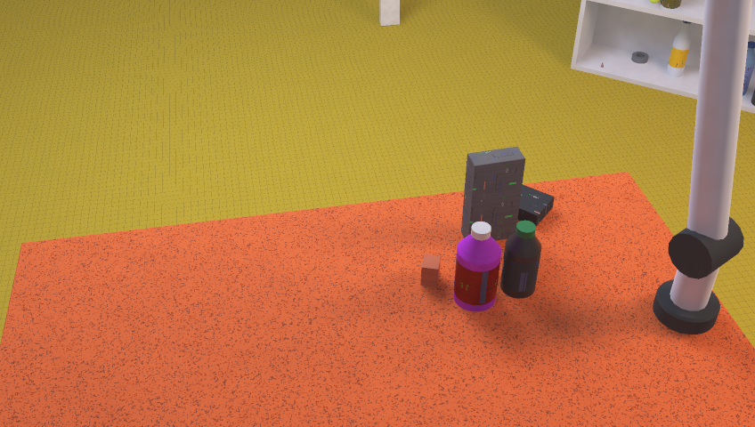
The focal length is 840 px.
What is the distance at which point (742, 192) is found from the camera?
2.662 metres

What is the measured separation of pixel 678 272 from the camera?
1294 millimetres

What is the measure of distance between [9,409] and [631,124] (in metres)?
2.339

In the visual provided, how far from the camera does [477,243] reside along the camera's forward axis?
1292mm

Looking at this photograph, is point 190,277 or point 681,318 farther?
point 190,277

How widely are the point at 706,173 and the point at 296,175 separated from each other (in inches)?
67.65

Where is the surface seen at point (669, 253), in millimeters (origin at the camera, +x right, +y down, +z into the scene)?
(441, 61, 1271)

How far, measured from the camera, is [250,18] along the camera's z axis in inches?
142.62

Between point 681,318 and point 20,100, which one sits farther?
point 20,100

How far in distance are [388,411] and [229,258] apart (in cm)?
42.5

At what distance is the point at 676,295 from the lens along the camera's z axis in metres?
1.312

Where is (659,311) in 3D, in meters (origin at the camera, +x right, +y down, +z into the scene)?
(0.444, 0.155, 1.330)

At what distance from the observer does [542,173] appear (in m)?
2.741

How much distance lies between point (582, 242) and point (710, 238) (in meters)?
0.295

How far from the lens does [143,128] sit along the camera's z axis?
2951 mm

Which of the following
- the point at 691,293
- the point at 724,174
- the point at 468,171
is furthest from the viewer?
the point at 468,171

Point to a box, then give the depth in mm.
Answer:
[493, 190], 1418 mm

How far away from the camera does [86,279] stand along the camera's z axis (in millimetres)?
1416
